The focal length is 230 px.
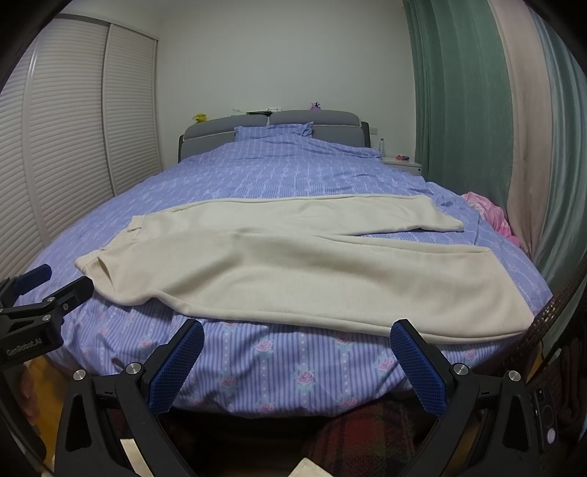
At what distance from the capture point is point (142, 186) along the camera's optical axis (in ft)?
3.46

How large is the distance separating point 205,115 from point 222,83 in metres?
0.40

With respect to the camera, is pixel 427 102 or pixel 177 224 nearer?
pixel 177 224

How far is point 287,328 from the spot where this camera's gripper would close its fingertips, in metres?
0.17

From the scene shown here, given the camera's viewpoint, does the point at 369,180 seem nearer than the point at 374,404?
No

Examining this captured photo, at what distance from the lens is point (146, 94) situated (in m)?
1.64

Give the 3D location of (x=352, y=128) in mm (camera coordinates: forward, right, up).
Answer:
(1854, 525, 1154)

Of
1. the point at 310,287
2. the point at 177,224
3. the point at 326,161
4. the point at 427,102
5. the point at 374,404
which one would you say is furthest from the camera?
the point at 427,102

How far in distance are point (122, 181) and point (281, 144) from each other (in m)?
1.55

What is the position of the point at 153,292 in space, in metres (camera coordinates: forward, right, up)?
(0.295, -0.222, -0.062)

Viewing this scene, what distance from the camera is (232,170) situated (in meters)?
1.02

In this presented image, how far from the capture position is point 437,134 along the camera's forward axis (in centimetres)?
151.2

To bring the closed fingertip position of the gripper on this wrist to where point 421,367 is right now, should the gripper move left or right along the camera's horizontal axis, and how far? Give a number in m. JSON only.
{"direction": "right", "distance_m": 0.051}

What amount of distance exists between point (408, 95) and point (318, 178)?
2051 millimetres

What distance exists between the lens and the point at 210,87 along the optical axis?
6.067ft

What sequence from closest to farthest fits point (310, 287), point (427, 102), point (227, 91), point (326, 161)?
point (310, 287) < point (326, 161) < point (427, 102) < point (227, 91)

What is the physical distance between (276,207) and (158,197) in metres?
0.56

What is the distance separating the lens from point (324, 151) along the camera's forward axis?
1577 mm

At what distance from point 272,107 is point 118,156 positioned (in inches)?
63.69

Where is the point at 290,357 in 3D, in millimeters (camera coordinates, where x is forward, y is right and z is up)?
(263, -9, -133)

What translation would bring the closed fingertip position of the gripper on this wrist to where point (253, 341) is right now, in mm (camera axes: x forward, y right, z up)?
(147, -58, -81)

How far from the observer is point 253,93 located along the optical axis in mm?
1915

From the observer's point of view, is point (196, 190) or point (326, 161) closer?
point (196, 190)

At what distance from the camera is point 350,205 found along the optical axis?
23.27 inches

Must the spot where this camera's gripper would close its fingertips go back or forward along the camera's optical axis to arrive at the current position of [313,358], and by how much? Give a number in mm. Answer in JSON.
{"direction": "forward", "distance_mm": 132}

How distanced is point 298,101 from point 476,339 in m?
2.43

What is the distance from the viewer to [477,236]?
46.4 centimetres
